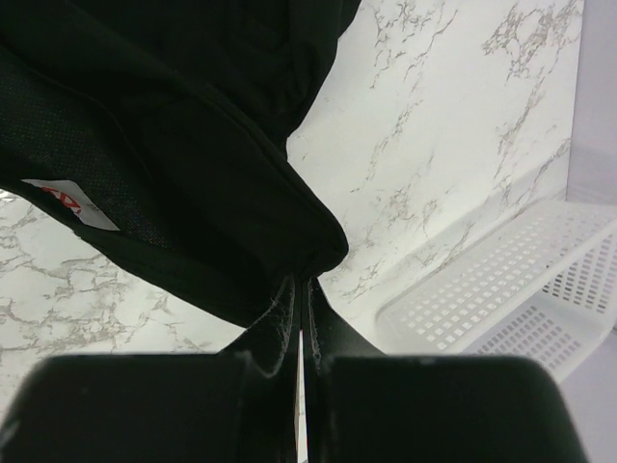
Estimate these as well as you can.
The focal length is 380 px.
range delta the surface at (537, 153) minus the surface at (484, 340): -12.1 cm
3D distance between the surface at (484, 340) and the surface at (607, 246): 20.5 cm
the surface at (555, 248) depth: 36.9 cm
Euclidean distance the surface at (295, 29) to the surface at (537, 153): 34.9 cm
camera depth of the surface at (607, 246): 45.6 cm
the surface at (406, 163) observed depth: 34.7 cm
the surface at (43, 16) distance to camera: 17.7 cm
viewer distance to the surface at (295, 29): 23.1 cm
